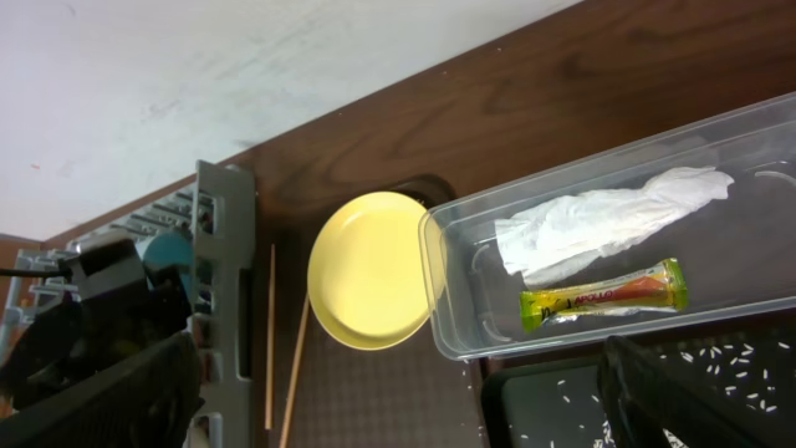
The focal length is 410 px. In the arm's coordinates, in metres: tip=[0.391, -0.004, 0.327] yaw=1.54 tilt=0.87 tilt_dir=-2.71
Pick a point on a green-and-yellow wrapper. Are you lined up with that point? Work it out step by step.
Green-and-yellow wrapper: at (648, 290)
Spot straight below the gripper: (565, 363)
Error right in the picture ≈ 0.075 m
Error up in the picture ≈ 0.058 m
Picture right, in the arm's axes = (cos(yaw), sin(yaw)) = (cos(1.54), sin(1.54)) = (0.031, 1.000)
Picture up, in the arm's axes = (-sin(yaw), cos(yaw)) = (-1.000, 0.031)
Move = error right × picture right + error up × picture up = 0.075 × (0.031, 1.000) + 0.058 × (-1.000, 0.031) = (-0.056, 0.077) m
Target = tip + move = (0.391, -0.004) + (-0.056, 0.077) = (0.335, 0.073) m
Distance to move = √((-0.056)² + 0.077²) = 0.095 m
Lined up (within 0.02 m)? 0.095 ≥ 0.02, so no
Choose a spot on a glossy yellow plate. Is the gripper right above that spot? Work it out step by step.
Glossy yellow plate: at (366, 286)
Spot straight below the gripper: (565, 363)
Error right in the picture ≈ -0.217 m
Error up in the picture ≈ 0.086 m
Picture right, in the arm's axes = (cos(yaw), sin(yaw)) = (cos(1.54), sin(1.54)) = (0.031, 1.000)
Picture up, in the arm's axes = (-sin(yaw), cos(yaw)) = (-1.000, 0.031)
Move = error right × picture right + error up × picture up = -0.217 × (0.031, 1.000) + 0.086 × (-1.000, 0.031) = (-0.093, -0.214) m
Target = tip + move = (0.391, -0.004) + (-0.093, -0.214) = (0.298, -0.218) m
Distance to move = √((-0.093)² + (-0.214)²) = 0.233 m
Lined up (within 0.02 m)? 0.233 ≥ 0.02, so no
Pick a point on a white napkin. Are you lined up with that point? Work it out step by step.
White napkin: at (581, 228)
Spot straight below the gripper: (565, 363)
Error right in the picture ≈ 0.031 m
Error up in the picture ≈ 0.117 m
Picture right, in the arm's axes = (cos(yaw), sin(yaw)) = (cos(1.54), sin(1.54)) = (0.031, 1.000)
Picture up, in the arm's axes = (-sin(yaw), cos(yaw)) = (-1.000, 0.031)
Move = error right × picture right + error up × picture up = 0.031 × (0.031, 1.000) + 0.117 × (-1.000, 0.031) = (-0.116, 0.035) m
Target = tip + move = (0.391, -0.004) + (-0.116, 0.035) = (0.275, 0.031) m
Distance to move = √((-0.116)² + 0.035²) = 0.121 m
Lined up (within 0.02 m)? 0.121 ≥ 0.02, so no
